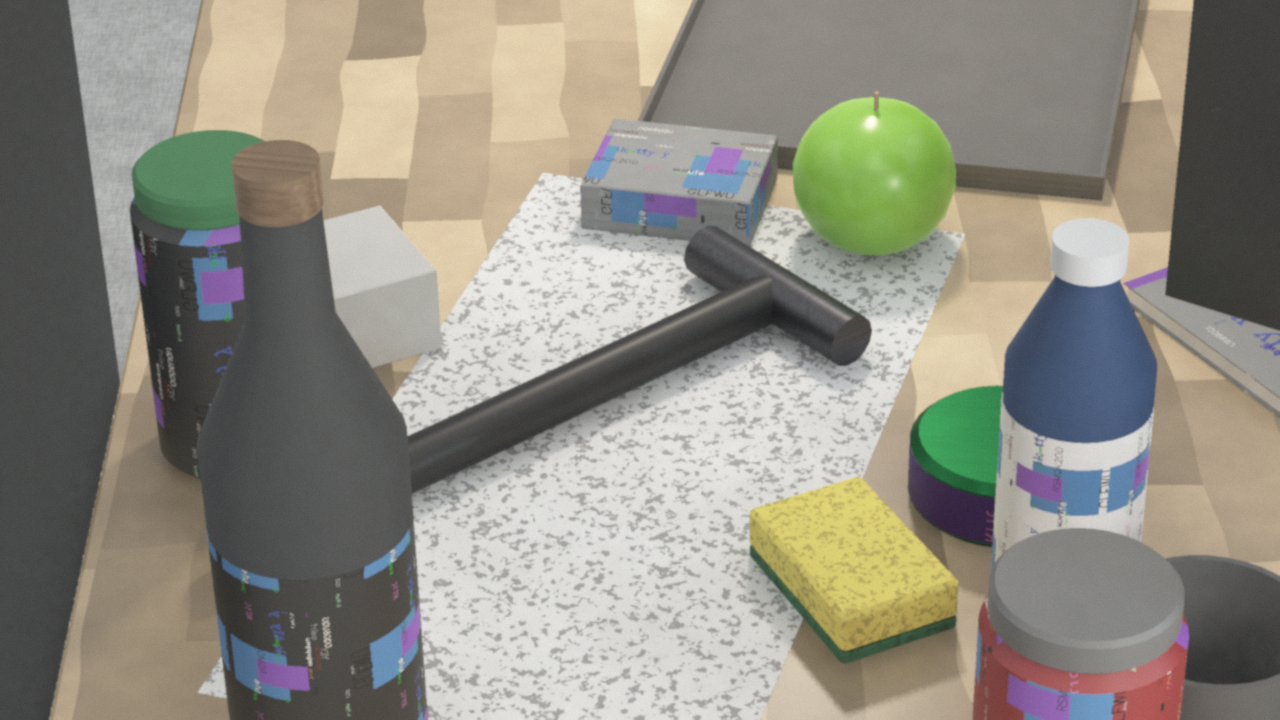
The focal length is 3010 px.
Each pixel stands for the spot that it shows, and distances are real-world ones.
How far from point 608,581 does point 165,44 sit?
2354 millimetres

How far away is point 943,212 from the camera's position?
59.71 inches

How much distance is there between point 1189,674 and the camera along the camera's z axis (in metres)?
1.220

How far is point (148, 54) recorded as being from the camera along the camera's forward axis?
353.7 centimetres

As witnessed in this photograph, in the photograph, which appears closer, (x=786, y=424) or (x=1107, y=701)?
(x=1107, y=701)

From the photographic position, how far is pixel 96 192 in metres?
3.273

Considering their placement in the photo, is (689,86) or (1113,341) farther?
(689,86)

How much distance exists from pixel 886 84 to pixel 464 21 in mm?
257

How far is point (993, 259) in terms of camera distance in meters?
1.533

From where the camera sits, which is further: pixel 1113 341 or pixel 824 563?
pixel 824 563

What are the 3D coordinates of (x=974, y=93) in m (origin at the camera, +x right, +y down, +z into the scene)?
(0.186, -0.148, 1.673)

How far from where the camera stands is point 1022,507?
48.49 inches

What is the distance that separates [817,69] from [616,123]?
15.4cm

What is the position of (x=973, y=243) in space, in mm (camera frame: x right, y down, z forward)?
(171, -60, 1547)

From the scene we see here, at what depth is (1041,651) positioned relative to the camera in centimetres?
105.9

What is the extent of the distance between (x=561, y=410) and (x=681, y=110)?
0.312 meters

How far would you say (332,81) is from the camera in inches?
67.02

